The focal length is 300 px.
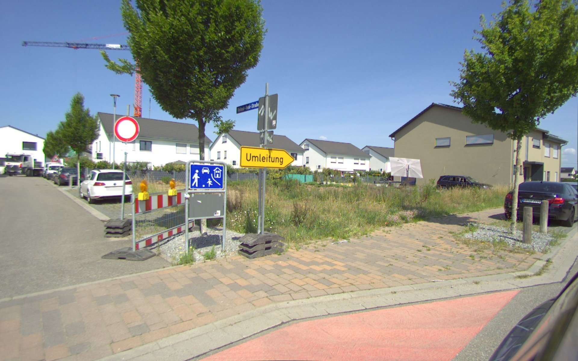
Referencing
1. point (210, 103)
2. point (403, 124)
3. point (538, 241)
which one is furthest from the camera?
point (403, 124)

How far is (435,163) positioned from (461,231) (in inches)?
1009

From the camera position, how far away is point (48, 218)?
8.89 m

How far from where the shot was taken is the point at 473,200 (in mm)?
14999

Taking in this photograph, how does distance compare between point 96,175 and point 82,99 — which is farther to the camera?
point 82,99

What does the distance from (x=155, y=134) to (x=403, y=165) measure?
32.3 metres

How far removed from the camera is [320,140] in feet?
224

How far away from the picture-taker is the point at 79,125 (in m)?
21.4

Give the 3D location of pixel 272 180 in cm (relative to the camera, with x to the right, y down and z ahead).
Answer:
(-158, 35, 3711)

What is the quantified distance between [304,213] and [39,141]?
205 feet

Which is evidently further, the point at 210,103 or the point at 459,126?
the point at 459,126

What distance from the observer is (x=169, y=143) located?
4281 cm

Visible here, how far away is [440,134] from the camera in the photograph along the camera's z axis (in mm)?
30630

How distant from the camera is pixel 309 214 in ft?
26.1

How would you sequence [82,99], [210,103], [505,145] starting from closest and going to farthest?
[210,103] < [82,99] < [505,145]

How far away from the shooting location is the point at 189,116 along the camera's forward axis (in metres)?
6.30

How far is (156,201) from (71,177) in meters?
23.6

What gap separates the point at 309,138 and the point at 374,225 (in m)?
59.6

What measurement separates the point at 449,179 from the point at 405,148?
24.2 ft

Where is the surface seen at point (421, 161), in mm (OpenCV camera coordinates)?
(14634, -1580, 31992)

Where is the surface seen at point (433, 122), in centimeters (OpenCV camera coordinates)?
(1552, -550, 3126)

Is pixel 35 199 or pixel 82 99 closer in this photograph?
pixel 35 199

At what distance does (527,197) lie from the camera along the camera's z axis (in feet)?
33.9
